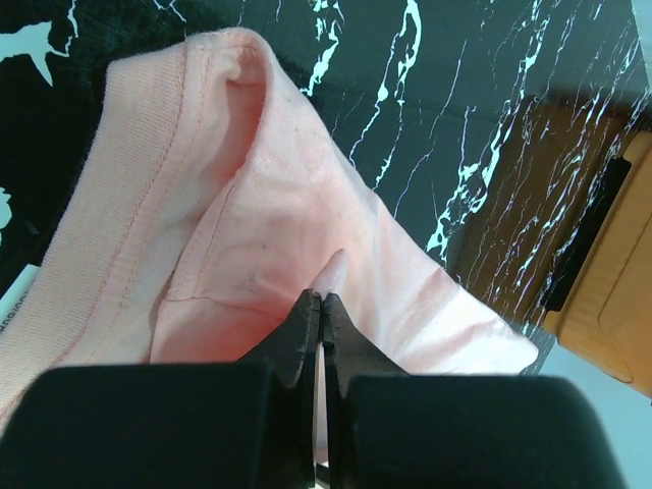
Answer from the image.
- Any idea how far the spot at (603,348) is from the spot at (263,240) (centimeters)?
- Somewhere around 58.7 centimeters.
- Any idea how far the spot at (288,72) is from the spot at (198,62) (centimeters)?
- Somewhere around 3.9 centimeters.
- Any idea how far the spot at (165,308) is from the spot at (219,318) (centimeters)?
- Somewhere around 2.3 centimeters.
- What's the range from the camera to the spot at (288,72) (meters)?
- The spot at (288,72) sits about 0.149 meters away.
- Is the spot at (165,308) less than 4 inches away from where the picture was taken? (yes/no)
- No.
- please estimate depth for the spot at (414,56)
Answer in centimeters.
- I'd estimate 19.0 centimeters.
